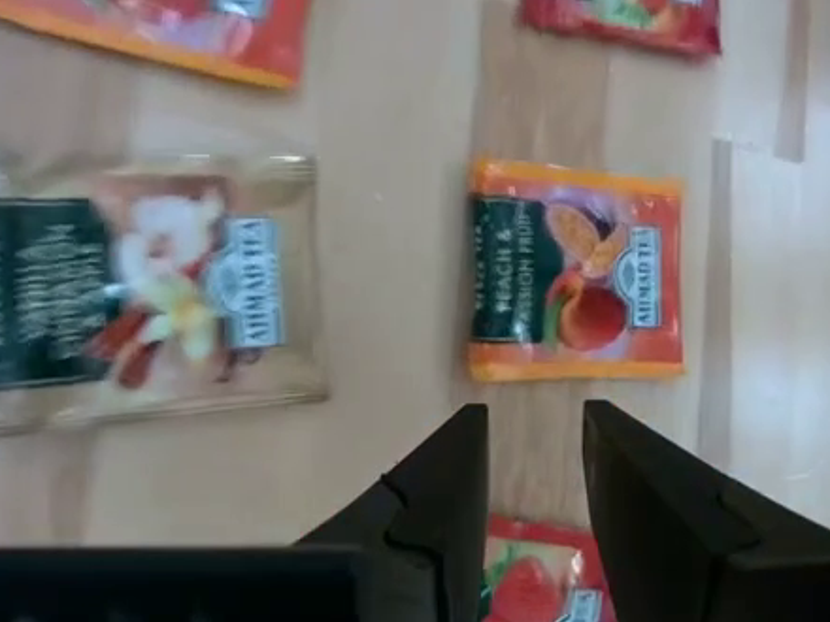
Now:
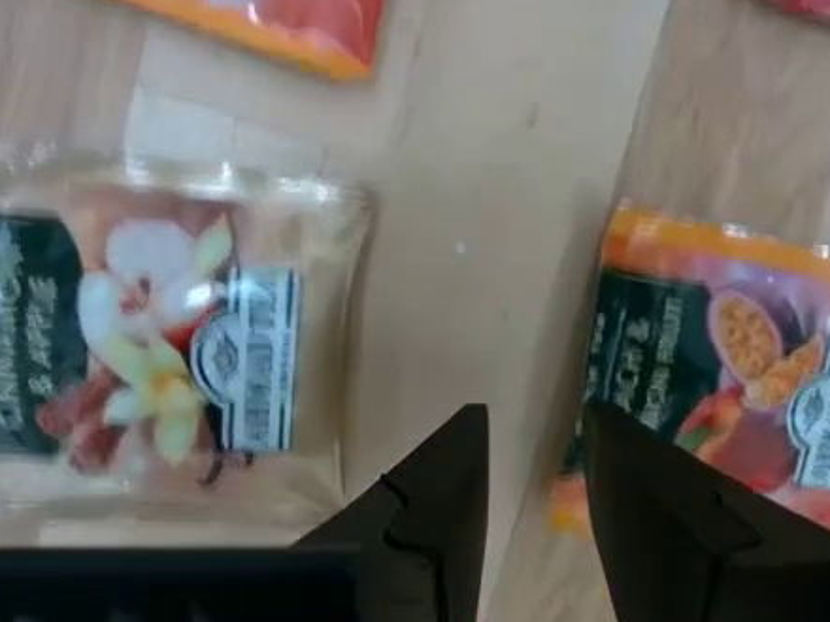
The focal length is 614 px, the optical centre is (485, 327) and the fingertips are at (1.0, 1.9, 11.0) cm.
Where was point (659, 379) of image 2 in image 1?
[525, 264]
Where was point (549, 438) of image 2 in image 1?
[460, 316]
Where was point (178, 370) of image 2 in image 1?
[195, 295]
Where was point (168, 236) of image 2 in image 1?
[176, 203]
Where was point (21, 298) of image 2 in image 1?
[71, 259]
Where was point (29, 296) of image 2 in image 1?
[77, 257]
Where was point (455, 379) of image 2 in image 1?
[390, 281]
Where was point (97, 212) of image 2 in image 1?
[120, 193]
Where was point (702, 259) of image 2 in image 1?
[536, 184]
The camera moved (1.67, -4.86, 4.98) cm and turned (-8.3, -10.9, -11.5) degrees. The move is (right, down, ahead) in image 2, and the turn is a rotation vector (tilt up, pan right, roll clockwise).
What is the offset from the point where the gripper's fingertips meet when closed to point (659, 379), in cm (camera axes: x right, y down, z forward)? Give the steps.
Same point in image 1: (525, 264)
Lens distortion: small
Corrected for the turn = (525, 264) rotated by (8.3, 10.9, 11.5) degrees = (669, 191)
Shift in y = 191 - 379 = -188 px
Pixels from centre = 191 - 327 = -136 px
Depth = (focal length · move down - pixels from centre · move ahead) / shift = (614 · (-4.86) - (-136) · 4.98) / (-188) = (-2984.04 - (-677.28)) / (-188) = -2306.76 / (-188) = 12.3 cm
Right of the camera = (x - centre x) · depth / focal length = (659 - 485) · 12.3 / 614 = 3.5 cm
Down from the camera = (y - centre y) · depth / focal length = (379 - 327) · 12.3 / 614 = 1.0 cm
Offset = (right, down, depth) - fingertips = (3.5, 1.0, 12.3) - (1.0, 1.9, 11.0) = (2.5, -0.9, 1.3) cm
Would the fingertips close on that exact spot? maybe
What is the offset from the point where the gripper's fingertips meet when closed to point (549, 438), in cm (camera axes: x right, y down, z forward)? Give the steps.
Same point in image 1: (460, 316)
Lens distortion: small
Corrected for the turn = (460, 316) rotated by (8.3, 10.9, 11.5) degrees = (589, 233)
Shift in y = 233 - 438 = -205 px
Pixels from centre = 233 - 327 = -94 px
Depth = (focal length · move down - pixels from centre · move ahead) / shift = (614 · (-4.86) - (-94) · 4.98) / (-205) = (-2984.04 - (-468.12)) / (-205) = -2515.92 / (-205) = 12.3 cm
Right of the camera = (x - centre x) · depth / focal length = (549 - 485) · 12.3 / 614 = 1.3 cm
Down from the camera = (y - centre y) · depth / focal length = (438 - 327) · 12.3 / 614 = 2.2 cm
Offset = (right, down, depth) - fingertips = (1.3, 2.2, 12.3) - (1.0, 1.9, 11.0) = (0.3, 0.3, 1.3) cm
Would the fingertips close on that exact spot? maybe
